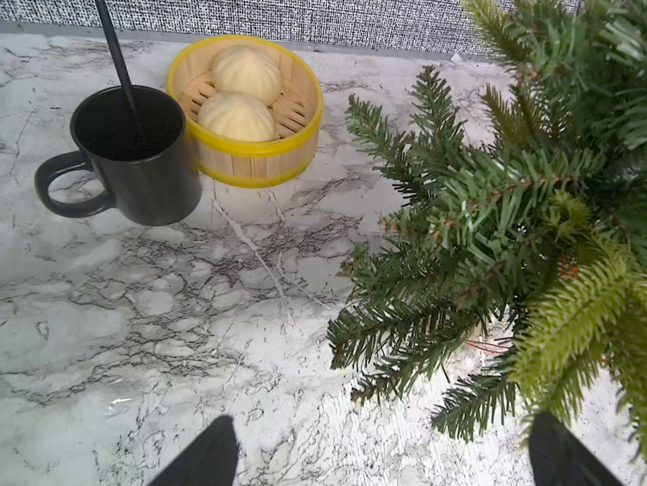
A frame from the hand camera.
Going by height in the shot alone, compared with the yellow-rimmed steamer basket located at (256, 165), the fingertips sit lower.
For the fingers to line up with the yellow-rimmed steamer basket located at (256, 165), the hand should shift 0.127 m left.
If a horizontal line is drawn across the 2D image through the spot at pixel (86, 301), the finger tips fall below it.
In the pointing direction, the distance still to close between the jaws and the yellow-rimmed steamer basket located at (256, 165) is 0.298 m.
